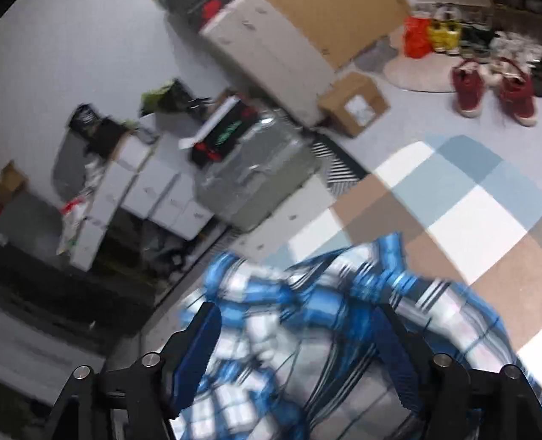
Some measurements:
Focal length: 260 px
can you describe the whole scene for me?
a crumpled blue, white and black checked cloth lies in the foreground, with dark gripper parts along the bottom edge. behind it is a cluttered surface with a grey case-like object, a small brown box and other blurry items. a pair of red shoes and some colourful things sit toward the top right.
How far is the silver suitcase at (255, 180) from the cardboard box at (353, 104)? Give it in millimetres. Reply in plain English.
The silver suitcase at (255, 180) and the cardboard box at (353, 104) are 472 mm apart.
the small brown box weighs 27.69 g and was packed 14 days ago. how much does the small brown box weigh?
it weighs 27.69 g.
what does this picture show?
it's a robot gripper's view of a rumpled checked cloth on a cluttered surface with boxes, red shoes and other odds and ends around.
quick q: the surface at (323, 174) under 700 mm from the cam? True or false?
false
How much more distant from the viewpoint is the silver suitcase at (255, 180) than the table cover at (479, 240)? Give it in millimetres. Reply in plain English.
The depth gap between the table cover at (479, 240) and the farther silver suitcase at (255, 180) is 840 mm.
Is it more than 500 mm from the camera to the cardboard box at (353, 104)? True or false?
true
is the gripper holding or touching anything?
it's right by the checked cloth, but it's not clear from this view whether it's actually gripping it.
